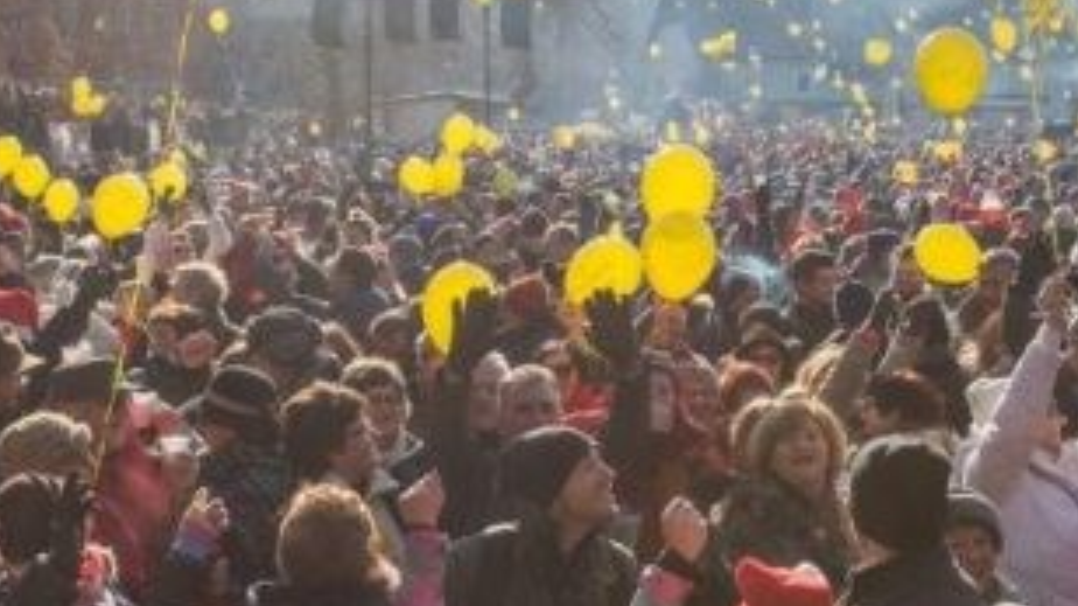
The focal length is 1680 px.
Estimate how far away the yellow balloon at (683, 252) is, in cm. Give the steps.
Edges: (678, 212), (678, 302)
True size: about 35.6 cm
Apparent size = 302 - 212 = 90 px
Depth = focal length * true size / apparent size = 1680 * 35.6 / 90 = 664.5 cm
